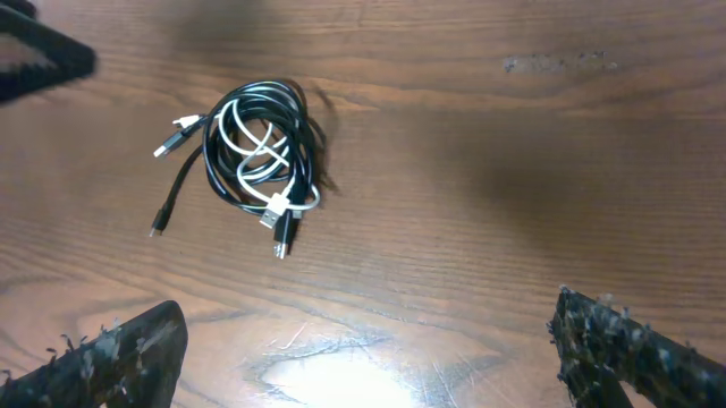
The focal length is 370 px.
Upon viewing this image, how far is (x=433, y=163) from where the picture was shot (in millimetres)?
288

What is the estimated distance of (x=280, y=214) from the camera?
0.283 meters

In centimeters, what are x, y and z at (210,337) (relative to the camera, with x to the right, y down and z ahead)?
(-12.2, 11.0, 29.9)

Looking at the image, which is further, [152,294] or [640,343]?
[152,294]

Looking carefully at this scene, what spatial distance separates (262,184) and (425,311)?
0.559 feet

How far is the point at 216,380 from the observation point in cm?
29.0

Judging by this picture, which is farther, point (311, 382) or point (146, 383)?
point (311, 382)

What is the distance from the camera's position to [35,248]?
14.18 inches

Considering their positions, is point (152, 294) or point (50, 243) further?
point (50, 243)

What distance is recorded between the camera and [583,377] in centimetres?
8.4

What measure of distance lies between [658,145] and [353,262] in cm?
23.3

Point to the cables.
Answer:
[255,153]

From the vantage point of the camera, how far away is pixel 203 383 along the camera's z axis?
0.957 feet

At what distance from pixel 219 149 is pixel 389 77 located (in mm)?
159

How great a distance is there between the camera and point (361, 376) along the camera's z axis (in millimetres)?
266

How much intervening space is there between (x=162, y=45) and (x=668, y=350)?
0.451m

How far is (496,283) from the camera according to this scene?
10.21 inches

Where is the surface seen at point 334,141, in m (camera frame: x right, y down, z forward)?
(-0.021, -0.052, 0.312)
